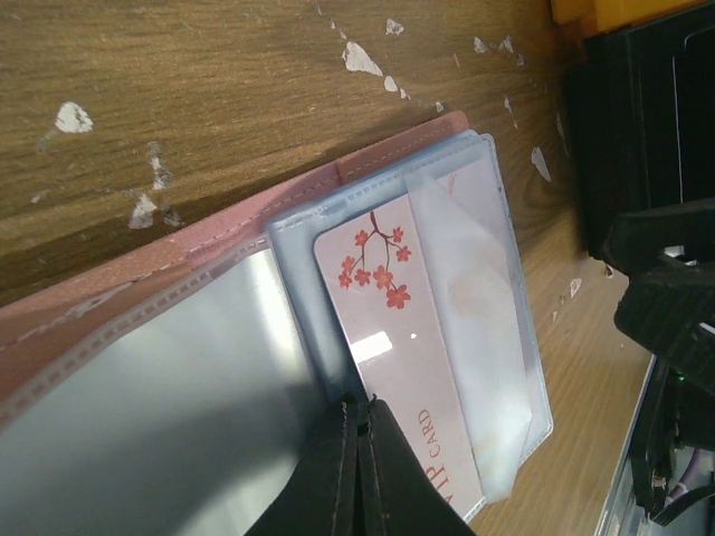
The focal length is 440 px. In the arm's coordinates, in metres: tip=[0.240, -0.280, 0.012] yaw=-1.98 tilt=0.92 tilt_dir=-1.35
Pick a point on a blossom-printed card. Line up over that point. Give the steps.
Blossom-printed card: at (371, 262)
Spot straight below the gripper: (351, 427)
Error right in the picture ≈ -0.001 m
Error up in the picture ≈ 0.035 m
Picture right, in the arm's axes = (cos(yaw), sin(yaw)) = (cos(-1.98), sin(-1.98)) = (-0.398, -0.917)
Picture up, in the arm's axes = (-sin(yaw), cos(yaw)) = (0.917, -0.398)
Move = error right · picture right + error up · picture up = -0.001 · (-0.398, -0.917) + 0.035 · (0.917, -0.398) = (0.032, -0.013) m
Goal = tip + move = (0.240, -0.280) + (0.032, -0.013) = (0.272, -0.293) m
Length of the move = √(0.032² + (-0.013)²) = 0.035 m
Already lined up (within 0.02 m)? 0.035 ≥ 0.02, so no
